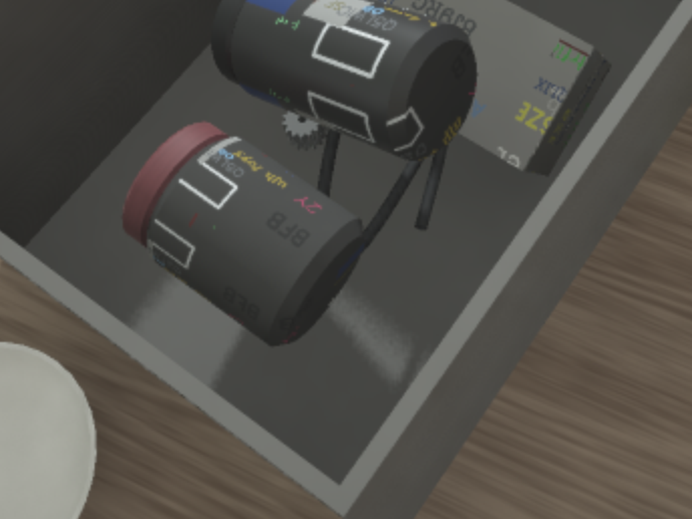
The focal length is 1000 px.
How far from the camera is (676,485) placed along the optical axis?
53.7 cm

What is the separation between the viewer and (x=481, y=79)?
1.810 ft

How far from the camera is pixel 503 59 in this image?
0.546 m

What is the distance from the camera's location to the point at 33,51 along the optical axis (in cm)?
54.5

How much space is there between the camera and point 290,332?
46.6 cm

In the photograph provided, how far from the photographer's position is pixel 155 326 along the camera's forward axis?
610 millimetres
